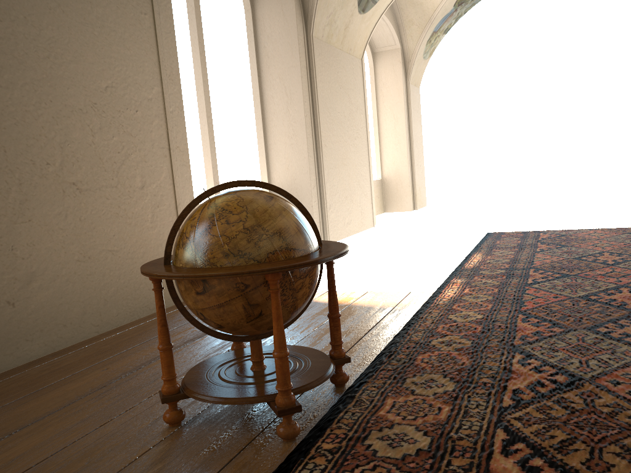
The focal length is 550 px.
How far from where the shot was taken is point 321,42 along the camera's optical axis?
11244 mm

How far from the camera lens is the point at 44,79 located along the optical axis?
5116 mm

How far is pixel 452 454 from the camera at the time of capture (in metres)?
2.68

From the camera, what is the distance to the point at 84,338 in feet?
17.9

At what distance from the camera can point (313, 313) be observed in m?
5.75

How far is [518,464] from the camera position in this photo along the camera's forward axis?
8.28 feet

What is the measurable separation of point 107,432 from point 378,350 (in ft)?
6.82

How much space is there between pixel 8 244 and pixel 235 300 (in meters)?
2.83

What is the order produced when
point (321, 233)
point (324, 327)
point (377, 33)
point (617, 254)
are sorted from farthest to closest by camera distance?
1. point (377, 33)
2. point (321, 233)
3. point (617, 254)
4. point (324, 327)

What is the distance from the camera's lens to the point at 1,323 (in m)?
4.66

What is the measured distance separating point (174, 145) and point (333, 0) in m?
5.96

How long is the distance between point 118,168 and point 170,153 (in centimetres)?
92

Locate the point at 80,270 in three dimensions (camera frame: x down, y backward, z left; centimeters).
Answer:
(23, -545, 234)

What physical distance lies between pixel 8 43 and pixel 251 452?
13.7ft

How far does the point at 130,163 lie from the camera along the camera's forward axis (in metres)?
6.12

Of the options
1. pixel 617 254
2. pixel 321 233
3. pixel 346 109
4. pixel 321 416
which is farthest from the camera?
pixel 346 109

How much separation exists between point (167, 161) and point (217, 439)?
14.4 ft

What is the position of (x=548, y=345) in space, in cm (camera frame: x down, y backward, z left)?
(73, -407, -174)

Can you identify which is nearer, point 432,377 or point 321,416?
point 321,416

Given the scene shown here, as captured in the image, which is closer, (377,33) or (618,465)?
(618,465)

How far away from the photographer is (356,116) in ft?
43.0

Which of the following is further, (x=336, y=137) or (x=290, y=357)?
(x=336, y=137)

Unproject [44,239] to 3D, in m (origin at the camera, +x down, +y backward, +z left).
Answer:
(-0.08, -5.07, 2.52)
